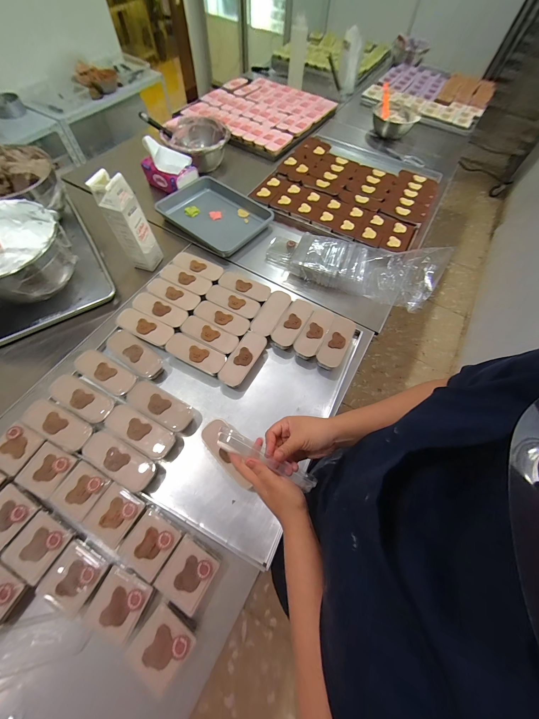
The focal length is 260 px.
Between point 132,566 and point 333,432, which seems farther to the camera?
point 132,566

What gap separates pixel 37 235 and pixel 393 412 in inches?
34.56

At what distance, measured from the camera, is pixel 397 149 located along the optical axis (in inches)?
44.18

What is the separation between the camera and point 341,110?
47.80 inches

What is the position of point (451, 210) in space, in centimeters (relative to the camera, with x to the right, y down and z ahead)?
(138.8, -113.4, 194.4)

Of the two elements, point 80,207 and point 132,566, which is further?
point 80,207

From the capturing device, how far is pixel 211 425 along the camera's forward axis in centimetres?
56.8

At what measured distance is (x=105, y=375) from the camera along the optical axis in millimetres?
602

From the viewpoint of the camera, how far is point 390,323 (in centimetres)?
157.6

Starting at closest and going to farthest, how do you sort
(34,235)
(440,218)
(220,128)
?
1. (34,235)
2. (220,128)
3. (440,218)

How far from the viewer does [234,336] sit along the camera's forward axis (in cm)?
66.9

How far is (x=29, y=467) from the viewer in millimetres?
515

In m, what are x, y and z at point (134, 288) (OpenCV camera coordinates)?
(-0.414, -0.217, 0.780)

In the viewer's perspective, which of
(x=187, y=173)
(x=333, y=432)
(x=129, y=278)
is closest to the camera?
(x=333, y=432)

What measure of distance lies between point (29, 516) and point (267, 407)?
50.6 cm

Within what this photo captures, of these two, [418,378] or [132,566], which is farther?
[418,378]

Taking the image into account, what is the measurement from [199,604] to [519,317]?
6.644 feet

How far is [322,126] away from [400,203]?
544 mm

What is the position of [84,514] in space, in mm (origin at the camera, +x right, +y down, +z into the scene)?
(-348, 290, 479)

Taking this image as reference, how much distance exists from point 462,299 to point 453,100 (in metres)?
1.03

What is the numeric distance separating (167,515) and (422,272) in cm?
87.5

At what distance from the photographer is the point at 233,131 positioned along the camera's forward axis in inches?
41.59

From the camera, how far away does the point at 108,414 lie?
0.57 meters
